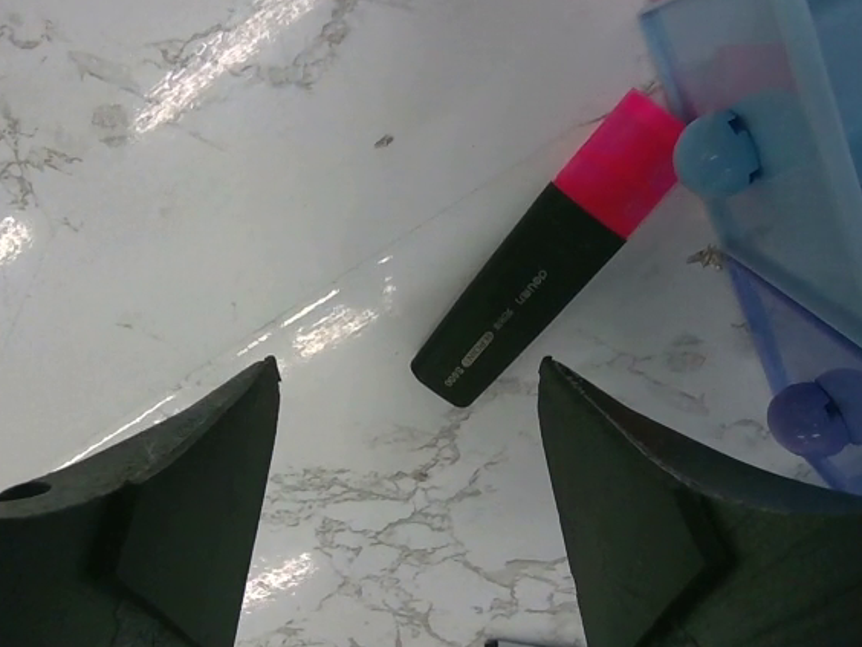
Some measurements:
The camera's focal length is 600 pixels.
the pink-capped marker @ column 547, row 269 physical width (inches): 1.0
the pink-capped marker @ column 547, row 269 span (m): 0.105
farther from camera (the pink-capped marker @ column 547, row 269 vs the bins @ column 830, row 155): pink-capped marker
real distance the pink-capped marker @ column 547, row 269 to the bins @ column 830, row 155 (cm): 7.6
